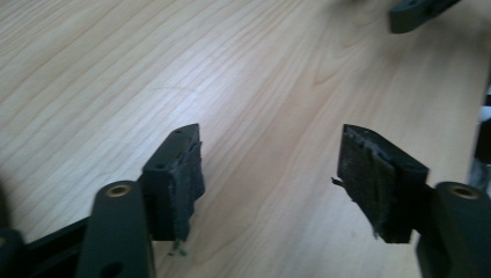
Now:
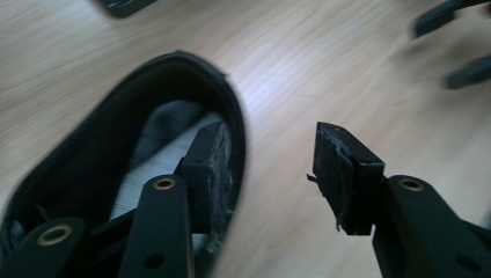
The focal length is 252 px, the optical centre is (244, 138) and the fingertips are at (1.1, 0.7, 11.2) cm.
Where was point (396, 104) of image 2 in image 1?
[322, 81]
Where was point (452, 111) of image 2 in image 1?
[399, 72]
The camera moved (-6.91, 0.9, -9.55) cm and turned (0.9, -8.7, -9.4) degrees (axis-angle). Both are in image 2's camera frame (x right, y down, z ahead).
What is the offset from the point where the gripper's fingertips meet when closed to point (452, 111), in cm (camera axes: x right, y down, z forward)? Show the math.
In image 1: (399, 72)
Lens distortion: small
Without the rotation = (399, 72) rotated by (-0.9, 8.7, 9.4) degrees = (467, 101)
Parallax in x = 467 − 452 = 15 px
Pixels from centre = 467 − 244 = 223 px
Depth = (focal length × move right − pixels from centre × move ahead) ÷ parallax = (252 × (-6.91) − 223 × (-9.55)) ÷ 15 = (-1741.32 − (-2129.65)) ÷ 15 = 388.33 ÷ 15 = 25.9 cm
Right of the camera ≈ 21.7 cm
Down from the camera ≈ -2.8 cm
From the fingertips = (right, down, depth) − fingertips = (21.7, -2.8, 25.9) − (1.1, 0.7, 11.2) = (20.6, -3.5, 14.7) cm
Between the fingers? no
